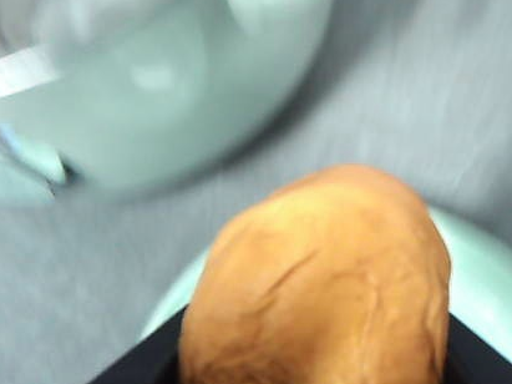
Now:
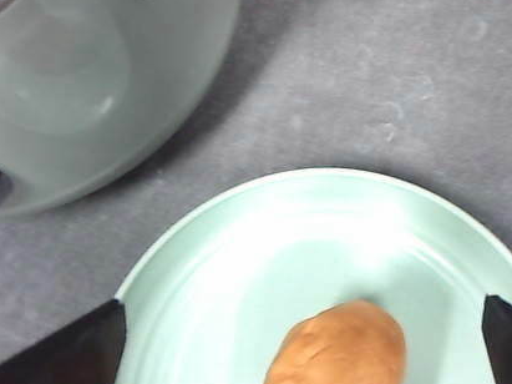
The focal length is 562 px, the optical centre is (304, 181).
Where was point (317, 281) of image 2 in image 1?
hidden
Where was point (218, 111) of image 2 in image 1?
[285, 126]
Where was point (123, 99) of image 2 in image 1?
[204, 116]
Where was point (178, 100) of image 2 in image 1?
[253, 118]
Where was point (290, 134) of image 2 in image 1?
[354, 162]
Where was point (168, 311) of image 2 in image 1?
hidden
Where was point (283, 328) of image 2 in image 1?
hidden
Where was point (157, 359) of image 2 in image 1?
hidden
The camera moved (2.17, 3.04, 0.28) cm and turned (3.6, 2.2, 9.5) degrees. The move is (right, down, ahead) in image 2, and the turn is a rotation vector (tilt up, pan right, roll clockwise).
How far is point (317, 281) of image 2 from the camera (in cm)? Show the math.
Same point in image 1: hidden, so can't triangulate
Estimated depth ≈ 26.2 cm
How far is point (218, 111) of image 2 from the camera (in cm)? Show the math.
Same point in image 1: (285, 126)
Lens distortion: small
Without the rotation = (285, 126) rotated by (-3.6, -2.2, -9.5) degrees = (258, 167)
Shift in y = 167 - 111 = 56 px
Pixels from centre = 167 - 181 = -14 px
Depth = (focal length * move down - pixels from centre * move ahead) / shift = (562 * 3.04 - (-14) * 0.28) / 56 = (1708.48 - (-3.92)) / 56 = 1712.4 / 56 = 30.6 cm
